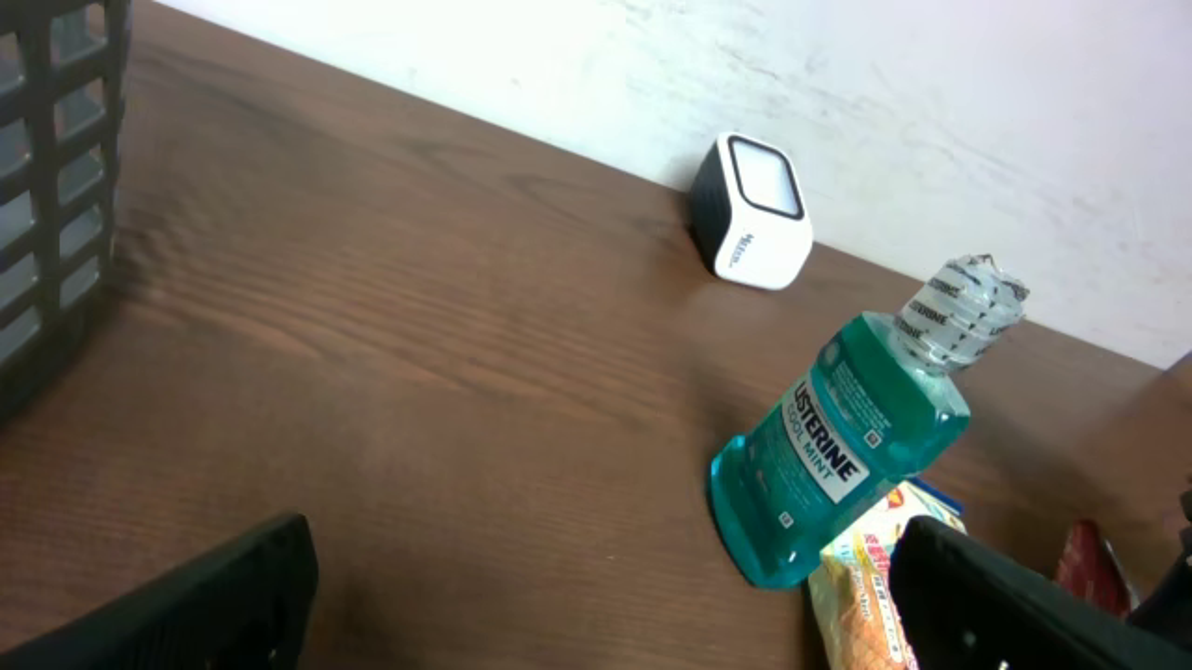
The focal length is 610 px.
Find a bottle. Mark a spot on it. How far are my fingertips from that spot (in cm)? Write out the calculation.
Where the fingertips would meet: at (594, 551), depth ≈ 9.5 cm
Bottle: at (863, 421), depth ≈ 24.5 cm
Ahead = object depth - fingertip depth = 24.5 - 9.5 = 15.0 cm
Right of the fingertips ≈ 10.8 cm
Down from the fingertips ≈ 0.0 cm
Distance = sqrt(ahead^2 + right^2 + down^2) = sqrt(15.0^2 + 10.8^2 + 0.0^2) = 18.5 cm
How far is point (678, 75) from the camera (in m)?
0.56
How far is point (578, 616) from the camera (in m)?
0.25
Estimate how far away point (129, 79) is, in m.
0.40
